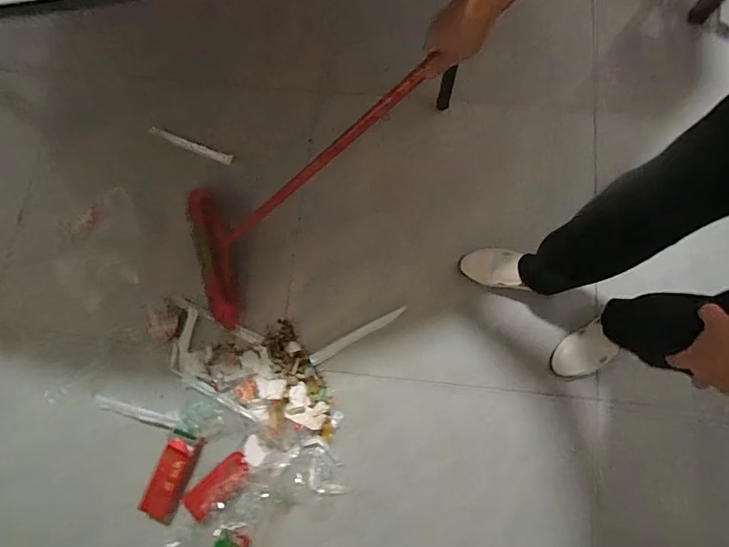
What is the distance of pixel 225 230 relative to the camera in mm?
1114

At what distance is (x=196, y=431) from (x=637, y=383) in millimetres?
1069

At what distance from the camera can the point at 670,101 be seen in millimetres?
1195

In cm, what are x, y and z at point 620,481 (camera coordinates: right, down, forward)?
(89.5, 72.9, 143.0)

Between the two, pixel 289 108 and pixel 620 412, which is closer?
pixel 620 412

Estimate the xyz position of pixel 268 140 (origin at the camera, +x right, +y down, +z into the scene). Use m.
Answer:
(-0.284, -0.395, 1.211)

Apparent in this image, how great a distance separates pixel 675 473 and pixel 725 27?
1.401 metres

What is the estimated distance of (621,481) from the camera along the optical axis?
56.31 inches

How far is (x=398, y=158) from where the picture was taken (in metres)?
1.294

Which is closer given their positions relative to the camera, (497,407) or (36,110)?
(497,407)

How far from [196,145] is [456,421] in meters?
1.038

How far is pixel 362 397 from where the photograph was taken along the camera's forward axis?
1034mm

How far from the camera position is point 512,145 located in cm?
129.1

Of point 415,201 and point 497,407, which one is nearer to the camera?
point 497,407

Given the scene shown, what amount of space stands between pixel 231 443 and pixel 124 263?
21.50 inches

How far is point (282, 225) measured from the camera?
120.0 centimetres

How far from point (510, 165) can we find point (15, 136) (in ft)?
4.799

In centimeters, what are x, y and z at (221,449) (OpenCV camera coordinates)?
(-34.9, 42.8, 99.6)

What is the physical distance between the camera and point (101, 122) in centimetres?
118.3

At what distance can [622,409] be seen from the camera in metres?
0.980

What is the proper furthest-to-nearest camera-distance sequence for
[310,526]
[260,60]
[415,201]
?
1. [415,201]
2. [260,60]
3. [310,526]

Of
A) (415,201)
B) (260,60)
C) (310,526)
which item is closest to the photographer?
(310,526)

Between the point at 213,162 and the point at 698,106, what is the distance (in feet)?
4.675
